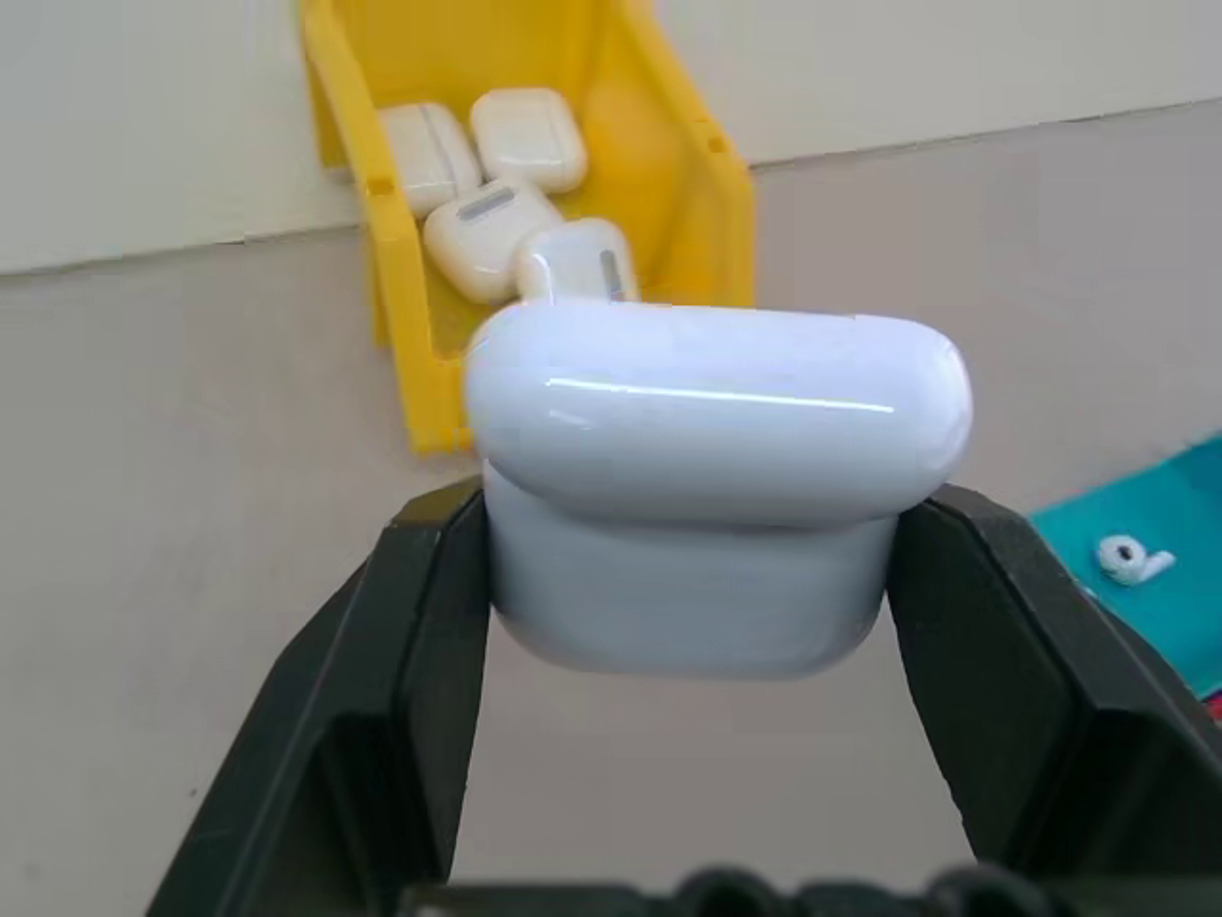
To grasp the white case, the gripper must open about 4.6 centimeters.
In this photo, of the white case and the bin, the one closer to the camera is the white case.
